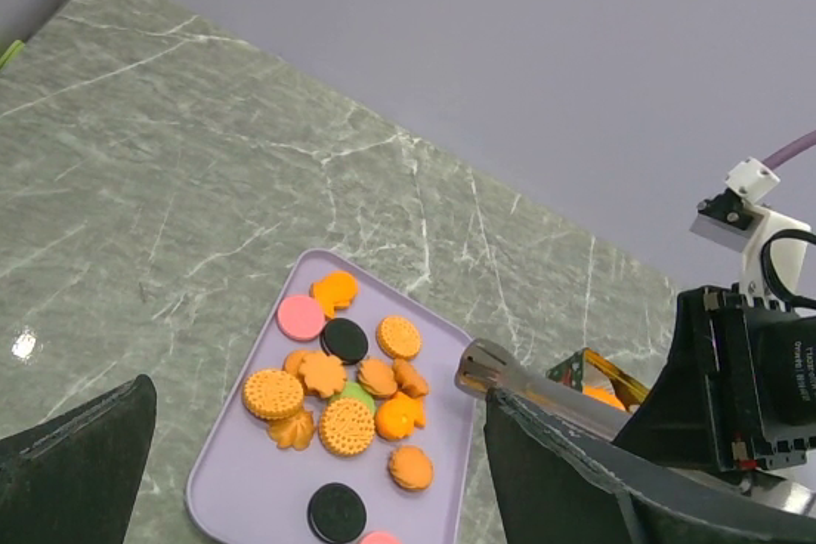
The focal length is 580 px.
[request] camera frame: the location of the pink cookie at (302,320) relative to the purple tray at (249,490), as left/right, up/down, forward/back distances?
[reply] 33 mm to the right; 128 mm up; 97 mm forward
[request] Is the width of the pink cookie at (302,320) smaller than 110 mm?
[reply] yes
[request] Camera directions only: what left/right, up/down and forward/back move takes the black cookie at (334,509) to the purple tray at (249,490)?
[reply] 64 mm to the left; 18 mm up; 10 mm back
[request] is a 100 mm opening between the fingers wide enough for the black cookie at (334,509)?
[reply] yes
